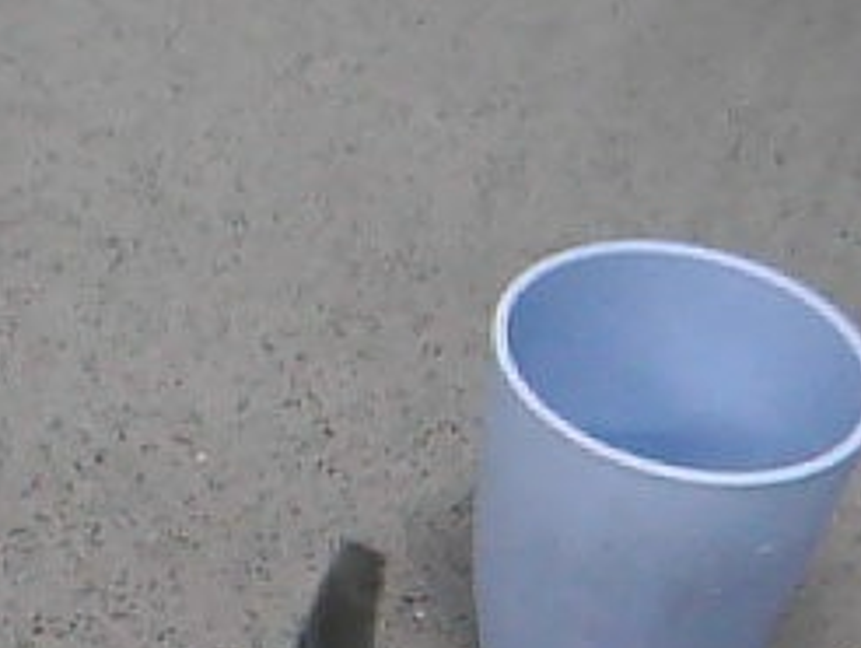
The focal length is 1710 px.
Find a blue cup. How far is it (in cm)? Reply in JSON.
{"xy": [687, 404], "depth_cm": 40.2}
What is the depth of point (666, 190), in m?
0.593
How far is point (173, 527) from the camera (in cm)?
45.2
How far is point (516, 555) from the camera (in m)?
0.363
